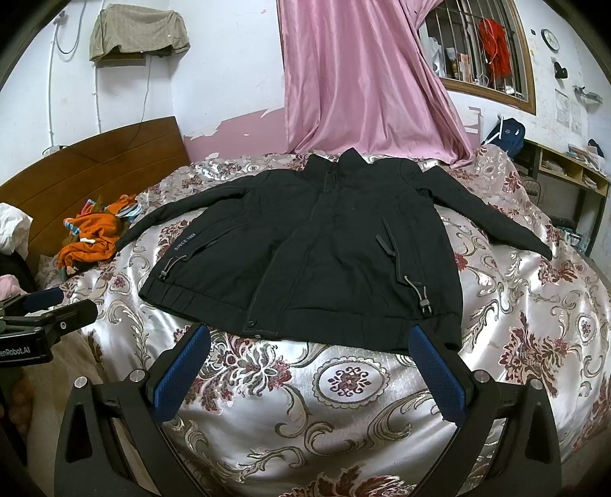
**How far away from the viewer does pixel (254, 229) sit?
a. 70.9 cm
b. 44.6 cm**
b.

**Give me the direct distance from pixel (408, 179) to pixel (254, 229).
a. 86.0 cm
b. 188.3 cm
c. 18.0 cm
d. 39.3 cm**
d.

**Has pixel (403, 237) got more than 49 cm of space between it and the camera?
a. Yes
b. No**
b.

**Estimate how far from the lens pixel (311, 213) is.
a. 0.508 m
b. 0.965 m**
a.

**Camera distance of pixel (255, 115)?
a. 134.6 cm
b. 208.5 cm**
a.

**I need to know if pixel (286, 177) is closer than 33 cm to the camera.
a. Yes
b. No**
b.

